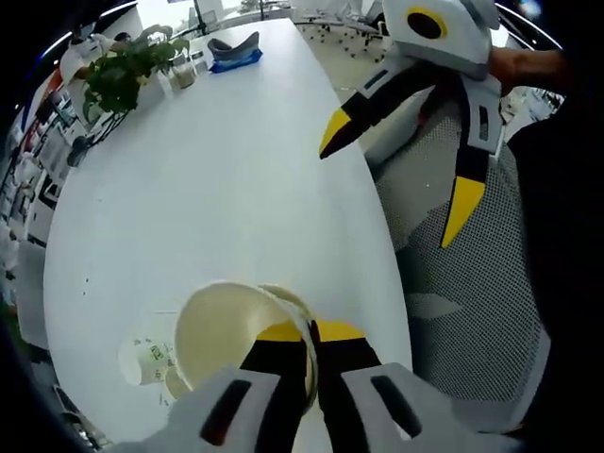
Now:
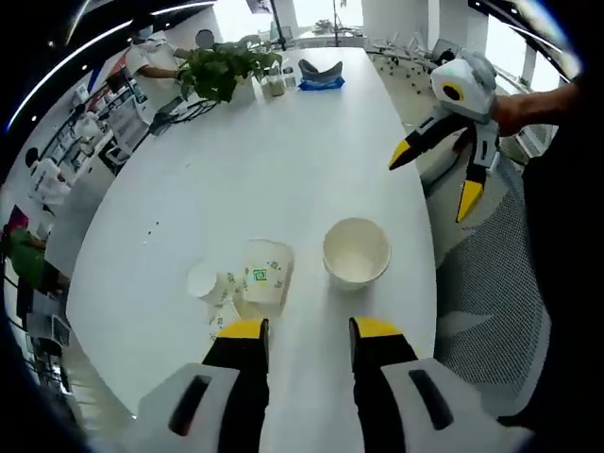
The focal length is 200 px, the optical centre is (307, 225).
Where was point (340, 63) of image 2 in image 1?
[256, 34]
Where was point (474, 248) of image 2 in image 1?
[452, 250]
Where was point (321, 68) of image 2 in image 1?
[234, 44]
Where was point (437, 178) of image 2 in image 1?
[390, 156]
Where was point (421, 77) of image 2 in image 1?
[354, 41]
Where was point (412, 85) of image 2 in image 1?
[346, 49]
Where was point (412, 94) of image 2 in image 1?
[346, 58]
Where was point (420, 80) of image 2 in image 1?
[353, 44]
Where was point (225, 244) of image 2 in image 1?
[147, 298]
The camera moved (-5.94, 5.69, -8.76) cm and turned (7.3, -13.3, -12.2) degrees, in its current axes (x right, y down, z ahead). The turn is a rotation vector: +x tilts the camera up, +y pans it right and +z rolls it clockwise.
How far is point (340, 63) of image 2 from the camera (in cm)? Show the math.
Same point in image 1: (256, 34)
Lens distortion: too large to triangulate
Depth by eye ≈ 55.7 cm
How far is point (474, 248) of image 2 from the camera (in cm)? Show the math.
Same point in image 1: (452, 250)
Lens distortion: too large to triangulate
Depth by eye ≈ 23.0 cm
